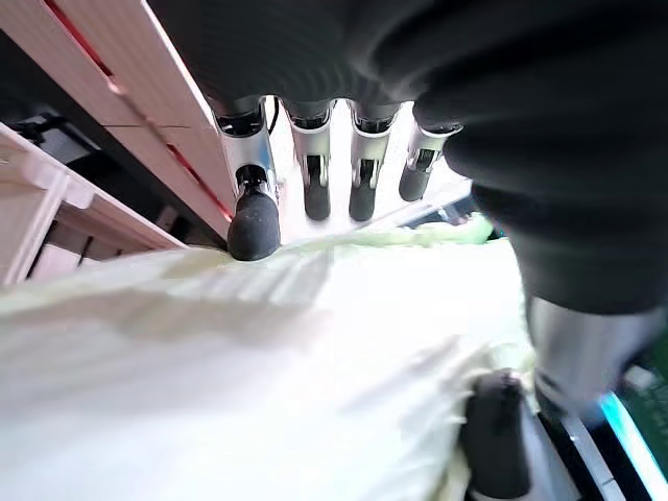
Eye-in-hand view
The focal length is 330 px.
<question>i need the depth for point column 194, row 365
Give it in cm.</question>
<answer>The camera is 10.9 cm from point column 194, row 365.</answer>
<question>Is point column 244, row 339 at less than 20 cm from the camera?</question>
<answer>Yes.</answer>
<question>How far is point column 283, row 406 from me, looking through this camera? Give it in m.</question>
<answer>0.107 m or so.</answer>
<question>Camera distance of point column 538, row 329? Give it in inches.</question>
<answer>Close to 3.4 in.</answer>
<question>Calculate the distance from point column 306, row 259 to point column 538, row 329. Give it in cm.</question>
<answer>It comes to 13.9 cm.</answer>
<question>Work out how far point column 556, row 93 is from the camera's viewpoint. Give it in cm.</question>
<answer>The camera is 4.8 cm from point column 556, row 93.</answer>
